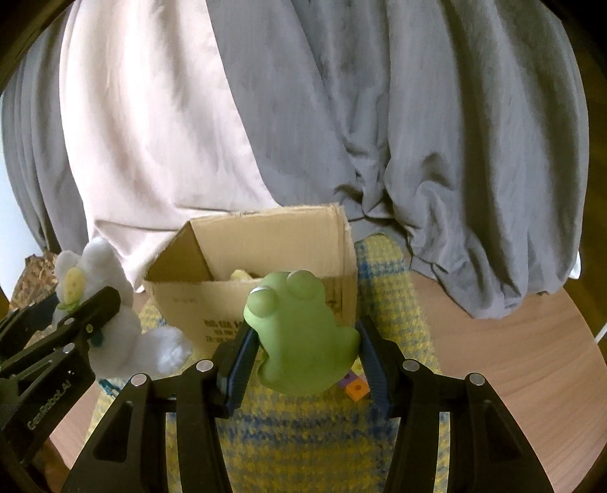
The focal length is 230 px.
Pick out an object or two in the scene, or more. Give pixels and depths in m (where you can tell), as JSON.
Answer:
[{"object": "green rubber frog", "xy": [303, 333], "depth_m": 0.095}, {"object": "round wooden table", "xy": [512, 360]}, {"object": "yellow-and-blue woven mat", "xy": [394, 303], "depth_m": 0.348}]

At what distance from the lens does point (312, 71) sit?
0.25 m

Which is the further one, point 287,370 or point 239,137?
point 239,137

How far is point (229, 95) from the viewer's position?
0.34 metres

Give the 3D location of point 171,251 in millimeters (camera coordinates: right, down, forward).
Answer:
(-181, -12, 279)

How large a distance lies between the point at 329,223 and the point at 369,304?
142 millimetres

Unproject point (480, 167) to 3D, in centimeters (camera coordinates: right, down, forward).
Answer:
(30.1, -15.9, 29.7)

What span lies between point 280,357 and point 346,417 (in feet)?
0.63

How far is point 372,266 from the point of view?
430 mm

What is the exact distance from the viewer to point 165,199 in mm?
418

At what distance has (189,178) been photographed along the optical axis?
37.4 cm

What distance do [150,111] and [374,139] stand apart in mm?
404

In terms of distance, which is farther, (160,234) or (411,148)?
(160,234)

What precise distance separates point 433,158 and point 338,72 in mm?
196

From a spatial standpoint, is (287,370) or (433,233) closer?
(287,370)

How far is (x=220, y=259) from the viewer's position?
0.37 m

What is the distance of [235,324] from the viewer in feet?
0.78

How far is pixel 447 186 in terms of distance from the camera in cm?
36.3
